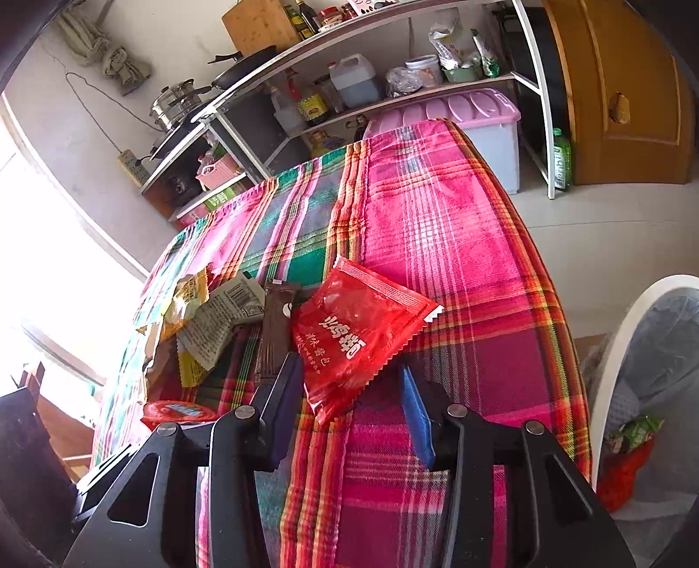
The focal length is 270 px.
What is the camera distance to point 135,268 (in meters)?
1.096

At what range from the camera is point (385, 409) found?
0.388 ft

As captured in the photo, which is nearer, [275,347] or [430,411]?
[430,411]

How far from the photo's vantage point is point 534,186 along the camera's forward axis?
75.8 cm

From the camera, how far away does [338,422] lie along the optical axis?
12.4 cm

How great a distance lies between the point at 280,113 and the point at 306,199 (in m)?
0.936

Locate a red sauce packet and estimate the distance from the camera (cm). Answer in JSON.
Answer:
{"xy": [354, 331], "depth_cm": 14.5}

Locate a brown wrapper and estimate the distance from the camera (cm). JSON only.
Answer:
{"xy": [275, 331], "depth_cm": 15.4}

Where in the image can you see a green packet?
(635, 432)

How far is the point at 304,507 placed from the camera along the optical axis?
102mm

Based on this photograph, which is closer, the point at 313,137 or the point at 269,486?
the point at 269,486

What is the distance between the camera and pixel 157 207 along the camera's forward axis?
1118 mm

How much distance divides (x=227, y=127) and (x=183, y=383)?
92.6 centimetres

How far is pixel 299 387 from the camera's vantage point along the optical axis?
0.103 meters

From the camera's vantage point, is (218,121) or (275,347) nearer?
(275,347)

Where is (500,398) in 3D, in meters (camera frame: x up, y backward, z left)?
(-0.045, -0.097, -0.066)

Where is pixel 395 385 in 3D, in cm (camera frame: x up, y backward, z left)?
(-4.4, -12.3, -2.3)

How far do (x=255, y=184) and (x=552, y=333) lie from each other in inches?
40.85

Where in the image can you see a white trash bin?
[612,349]

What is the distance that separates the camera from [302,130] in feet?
3.252

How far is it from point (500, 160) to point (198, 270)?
0.870 m
